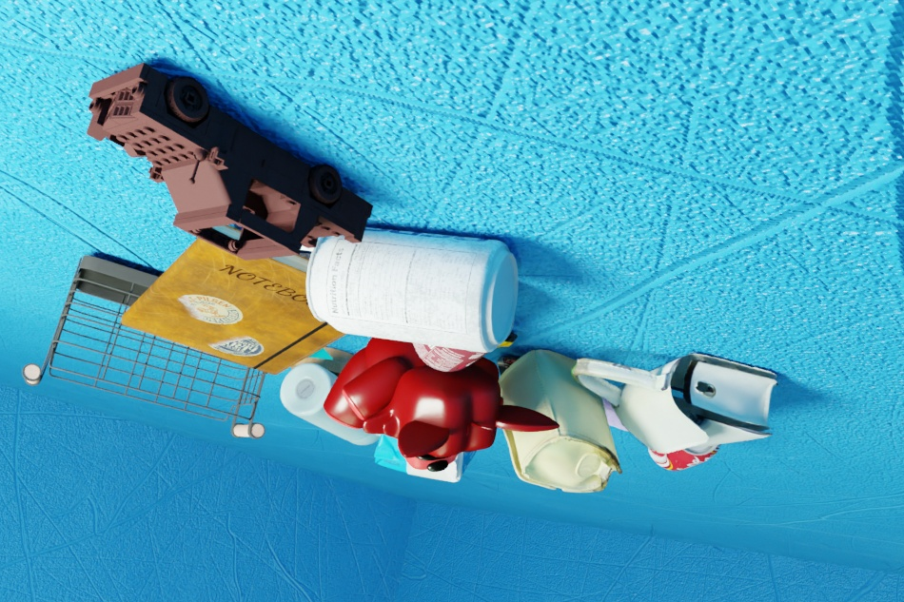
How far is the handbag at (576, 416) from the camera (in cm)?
86.0
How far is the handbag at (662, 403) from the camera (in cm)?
81.8
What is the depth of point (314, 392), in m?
1.08
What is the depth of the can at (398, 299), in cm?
62.0
